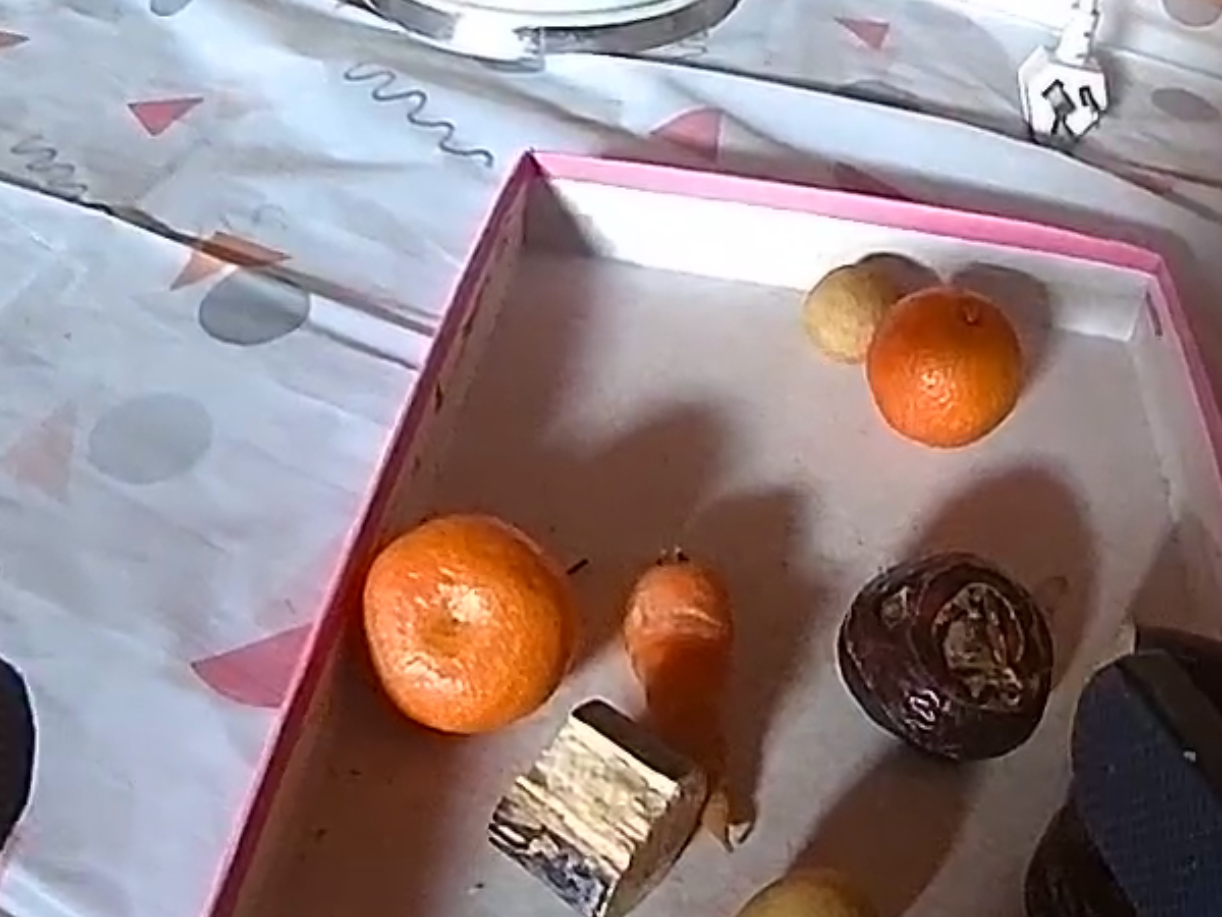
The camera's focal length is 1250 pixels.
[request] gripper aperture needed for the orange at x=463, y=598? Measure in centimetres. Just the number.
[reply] 3.7
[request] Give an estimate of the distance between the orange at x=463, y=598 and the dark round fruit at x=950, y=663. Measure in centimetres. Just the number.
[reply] 9.3
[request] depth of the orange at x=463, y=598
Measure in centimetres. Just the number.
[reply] 21.6
